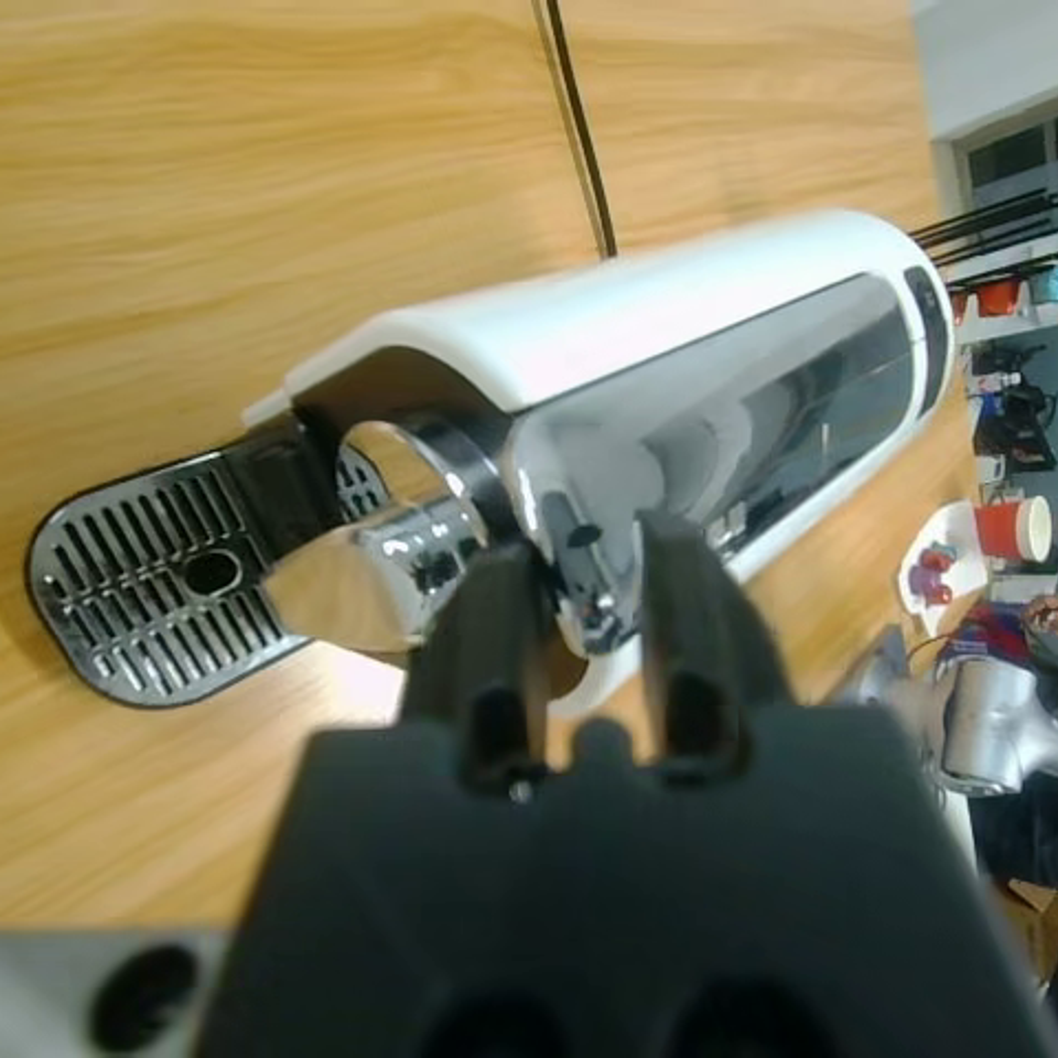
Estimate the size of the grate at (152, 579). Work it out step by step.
Actual size ≈ 8.2 cm
Endpoints: (107, 486), (208, 692)
Size in the image = sqrt((208 - 107)^2 + (692 - 486)^2) = 229 px
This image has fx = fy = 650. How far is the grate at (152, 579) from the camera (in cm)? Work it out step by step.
Depth = focal length * actual size / size in the image = 650 * 8.2 / 229 = 23.3 cm
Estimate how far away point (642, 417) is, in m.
0.152
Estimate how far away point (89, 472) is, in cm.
24.4
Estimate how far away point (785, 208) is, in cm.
56.2
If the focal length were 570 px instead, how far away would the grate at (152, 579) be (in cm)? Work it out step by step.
Depth = focal length * actual size / size in the image = 570 * 8.2 / 229 = 20.4 cm
